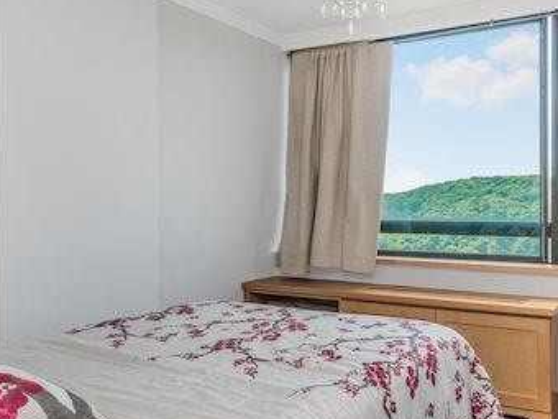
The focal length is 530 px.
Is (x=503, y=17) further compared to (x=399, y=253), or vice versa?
(x=399, y=253)

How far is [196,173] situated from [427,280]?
174 cm

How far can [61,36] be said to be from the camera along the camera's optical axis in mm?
2768

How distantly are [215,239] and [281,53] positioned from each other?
163cm

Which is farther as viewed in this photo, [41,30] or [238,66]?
[238,66]

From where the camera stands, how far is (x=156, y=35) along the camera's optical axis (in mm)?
3251

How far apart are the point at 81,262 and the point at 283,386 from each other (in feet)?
5.61

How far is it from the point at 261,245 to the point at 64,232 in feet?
5.71

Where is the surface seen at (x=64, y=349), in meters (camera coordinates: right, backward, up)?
(-0.71, -1.99, -0.48)

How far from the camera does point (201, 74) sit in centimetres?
370

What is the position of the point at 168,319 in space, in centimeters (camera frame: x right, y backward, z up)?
(-45, -242, -47)

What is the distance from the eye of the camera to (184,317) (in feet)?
7.99

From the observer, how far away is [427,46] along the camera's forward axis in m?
3.80

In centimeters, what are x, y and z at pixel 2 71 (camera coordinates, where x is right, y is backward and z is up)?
(-117, -256, 60)

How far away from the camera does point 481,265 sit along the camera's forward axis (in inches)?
133

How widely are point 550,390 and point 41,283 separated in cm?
264

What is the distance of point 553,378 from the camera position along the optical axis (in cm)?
276

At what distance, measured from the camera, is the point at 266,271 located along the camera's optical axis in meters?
4.34

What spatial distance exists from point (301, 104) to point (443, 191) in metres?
1.33

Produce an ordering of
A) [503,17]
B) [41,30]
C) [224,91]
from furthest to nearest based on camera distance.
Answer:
[224,91] > [503,17] > [41,30]

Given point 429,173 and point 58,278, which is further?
point 429,173

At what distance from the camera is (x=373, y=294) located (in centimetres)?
342

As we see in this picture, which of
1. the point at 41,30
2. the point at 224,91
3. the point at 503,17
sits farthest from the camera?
the point at 224,91
